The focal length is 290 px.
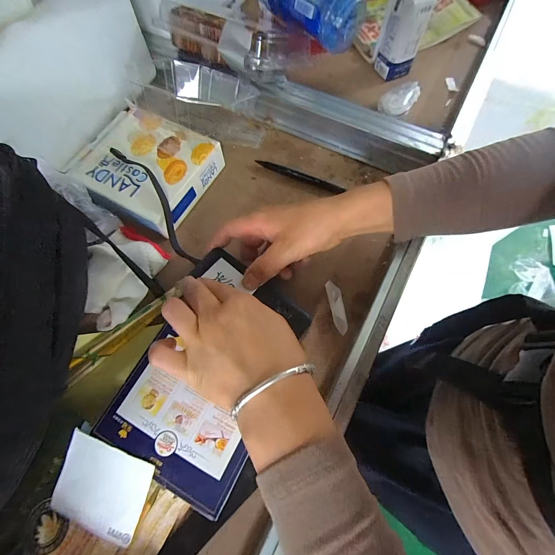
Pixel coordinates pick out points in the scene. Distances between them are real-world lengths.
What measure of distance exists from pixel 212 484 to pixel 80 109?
1.506 ft

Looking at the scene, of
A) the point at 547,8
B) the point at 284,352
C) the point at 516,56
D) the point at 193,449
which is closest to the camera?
the point at 284,352

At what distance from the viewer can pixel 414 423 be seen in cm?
40.5

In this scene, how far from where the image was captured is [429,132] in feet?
1.187

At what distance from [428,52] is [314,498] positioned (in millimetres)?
645

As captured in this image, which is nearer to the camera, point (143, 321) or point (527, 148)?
point (527, 148)

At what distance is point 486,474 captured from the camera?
267 millimetres

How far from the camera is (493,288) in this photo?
3.868ft

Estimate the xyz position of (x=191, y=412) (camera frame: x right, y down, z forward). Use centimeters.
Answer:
(-7.3, 11.4, 24.1)

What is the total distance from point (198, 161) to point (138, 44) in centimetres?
21.6

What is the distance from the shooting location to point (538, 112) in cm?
78.2

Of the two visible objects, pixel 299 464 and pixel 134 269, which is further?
pixel 134 269

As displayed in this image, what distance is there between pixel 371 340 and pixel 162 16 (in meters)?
0.513

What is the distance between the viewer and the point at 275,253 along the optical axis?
269mm

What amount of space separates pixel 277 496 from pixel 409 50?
21.82 inches

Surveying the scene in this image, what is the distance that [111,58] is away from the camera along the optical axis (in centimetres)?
37.6

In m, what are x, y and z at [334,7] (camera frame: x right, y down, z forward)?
(0.075, -0.351, 0.372)

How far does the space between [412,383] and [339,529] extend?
0.413m

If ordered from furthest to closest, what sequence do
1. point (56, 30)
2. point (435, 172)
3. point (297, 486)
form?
point (56, 30), point (435, 172), point (297, 486)

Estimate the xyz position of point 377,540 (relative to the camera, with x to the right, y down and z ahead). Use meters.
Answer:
(0.050, 0.131, 0.143)

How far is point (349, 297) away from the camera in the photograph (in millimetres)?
329

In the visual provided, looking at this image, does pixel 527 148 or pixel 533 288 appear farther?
pixel 533 288

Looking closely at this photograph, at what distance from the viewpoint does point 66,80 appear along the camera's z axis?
0.348 metres
